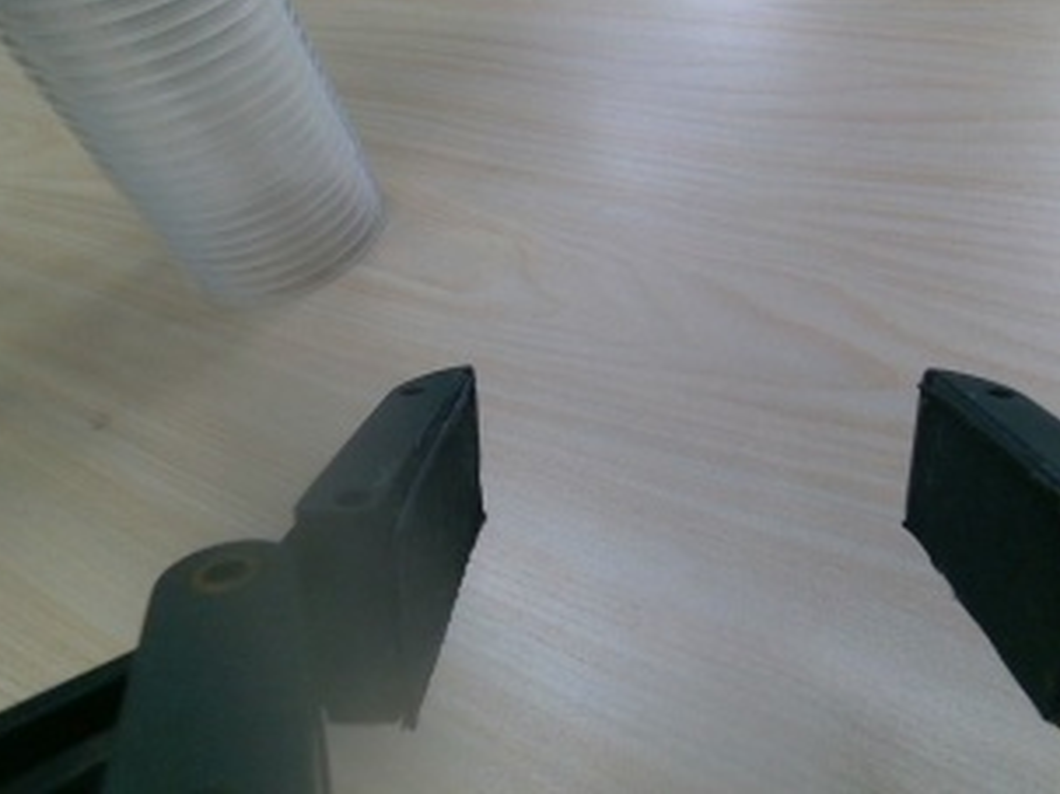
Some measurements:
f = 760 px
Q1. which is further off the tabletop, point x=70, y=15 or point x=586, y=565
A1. Point x=70, y=15.

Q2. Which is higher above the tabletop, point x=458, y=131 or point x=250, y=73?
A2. Point x=250, y=73.

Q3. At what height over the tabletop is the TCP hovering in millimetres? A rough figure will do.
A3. 64 mm.

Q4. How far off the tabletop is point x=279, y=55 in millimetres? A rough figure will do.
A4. 64 mm.

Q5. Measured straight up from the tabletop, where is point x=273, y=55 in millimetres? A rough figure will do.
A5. 65 mm.

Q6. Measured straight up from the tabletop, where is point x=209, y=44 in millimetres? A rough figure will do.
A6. 76 mm.

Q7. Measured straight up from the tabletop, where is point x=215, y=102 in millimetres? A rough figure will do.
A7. 63 mm.

